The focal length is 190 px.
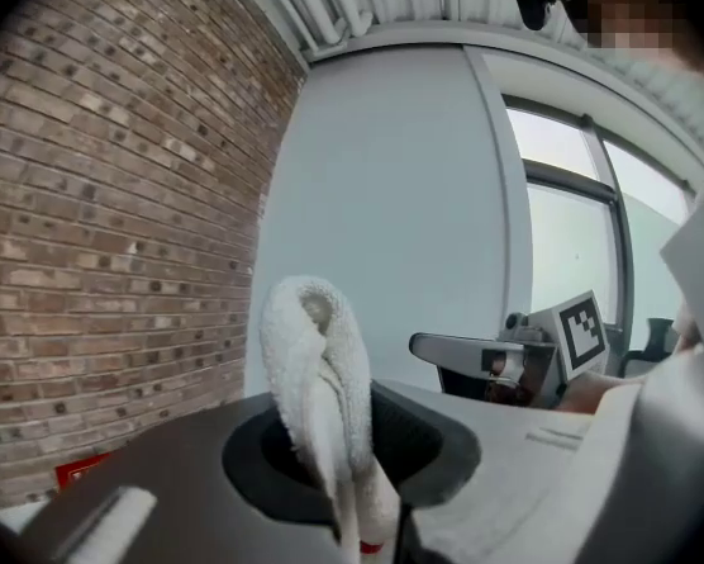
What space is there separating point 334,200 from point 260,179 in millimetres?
409

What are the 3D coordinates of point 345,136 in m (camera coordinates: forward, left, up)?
(0.790, 0.028, 0.699)

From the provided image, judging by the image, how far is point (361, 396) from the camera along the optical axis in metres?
0.091

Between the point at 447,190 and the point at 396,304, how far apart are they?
0.463 meters

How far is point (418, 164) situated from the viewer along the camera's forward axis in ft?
2.218

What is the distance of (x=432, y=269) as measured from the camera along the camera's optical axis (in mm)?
631

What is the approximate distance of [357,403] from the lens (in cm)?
9.0

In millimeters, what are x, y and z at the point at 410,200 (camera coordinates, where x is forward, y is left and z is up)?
(674, -221, 304)

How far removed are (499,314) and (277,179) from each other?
1131 millimetres

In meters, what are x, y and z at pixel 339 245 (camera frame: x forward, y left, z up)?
(0.743, 0.047, 0.145)

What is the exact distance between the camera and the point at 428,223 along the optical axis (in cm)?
64.7

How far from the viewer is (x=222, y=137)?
568mm

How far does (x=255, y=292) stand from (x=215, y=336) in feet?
0.898

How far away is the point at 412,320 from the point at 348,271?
0.288m

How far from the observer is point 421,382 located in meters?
0.602

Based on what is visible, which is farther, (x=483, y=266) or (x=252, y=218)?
(x=252, y=218)

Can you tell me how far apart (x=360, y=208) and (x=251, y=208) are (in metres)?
0.509

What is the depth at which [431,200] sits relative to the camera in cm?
65.1

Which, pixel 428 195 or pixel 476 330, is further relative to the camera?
pixel 428 195

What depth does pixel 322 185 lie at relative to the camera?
2.618ft

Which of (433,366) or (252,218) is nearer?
(433,366)
